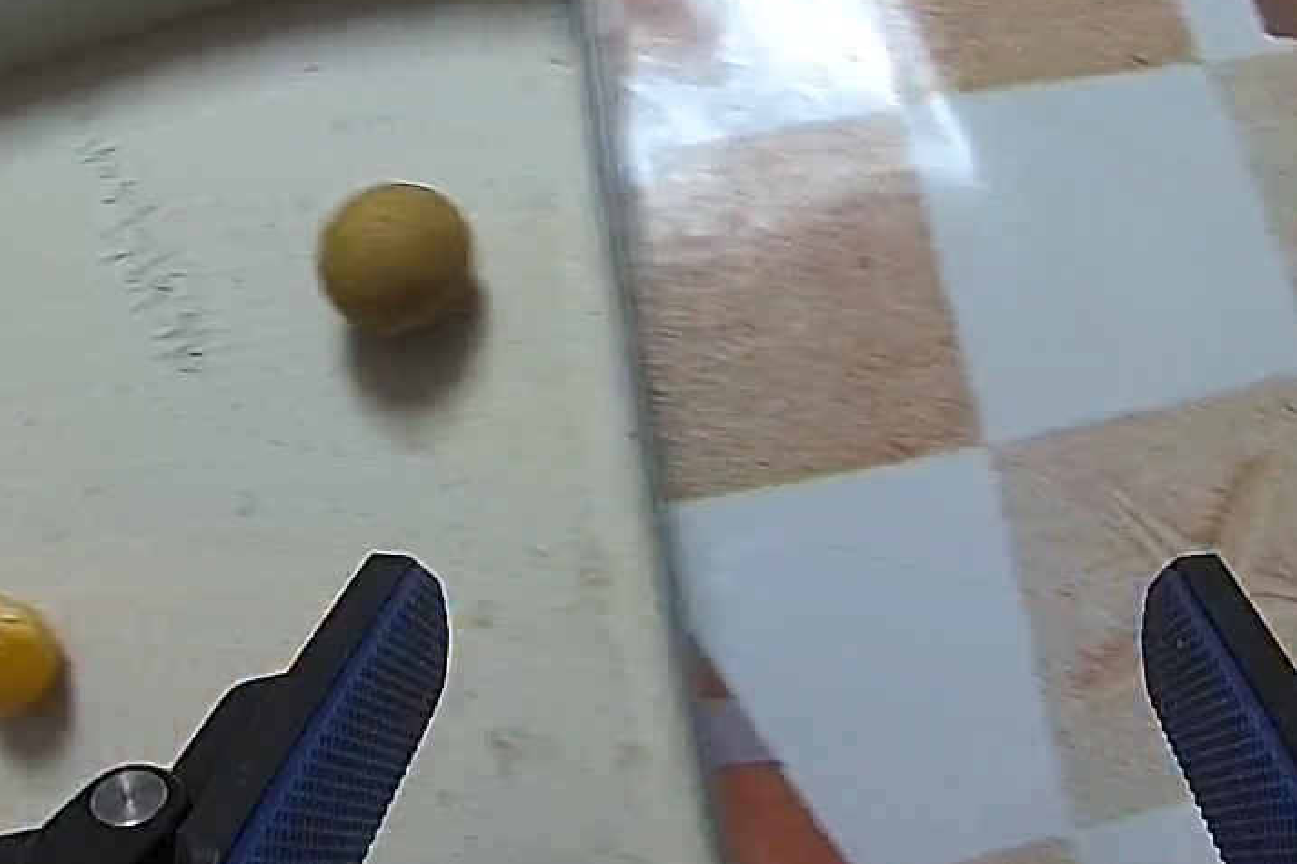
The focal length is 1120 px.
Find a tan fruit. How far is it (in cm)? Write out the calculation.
Pixel: (395, 259)
Edge pixels: (373, 185), (420, 333)
Size in pixels = sqrt((420 - 373)^2 + (333 - 185)^2) = 155 px
True size: about 2.6 cm
Depth = focal length * true size / size in pixels = 1120 * 2.6 / 155 = 18.8 cm
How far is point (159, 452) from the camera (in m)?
0.179
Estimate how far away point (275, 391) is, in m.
0.184
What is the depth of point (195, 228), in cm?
19.7
